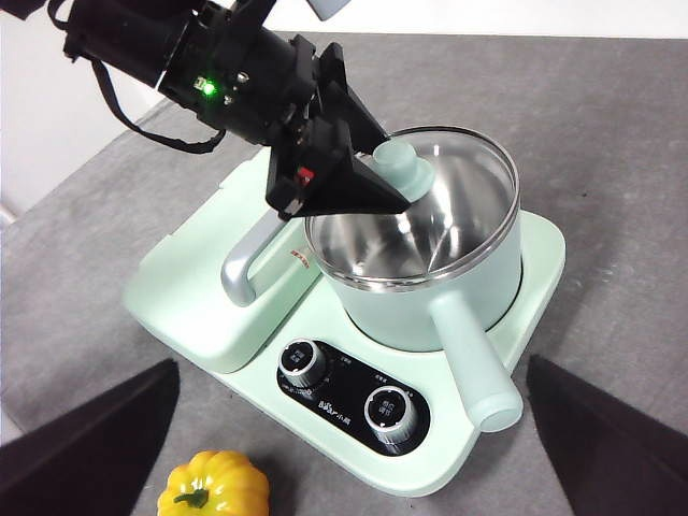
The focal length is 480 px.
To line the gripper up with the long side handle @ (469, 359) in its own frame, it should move 6.8 cm right and 8.9 cm down.
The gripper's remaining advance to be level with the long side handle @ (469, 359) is 14.1 cm.
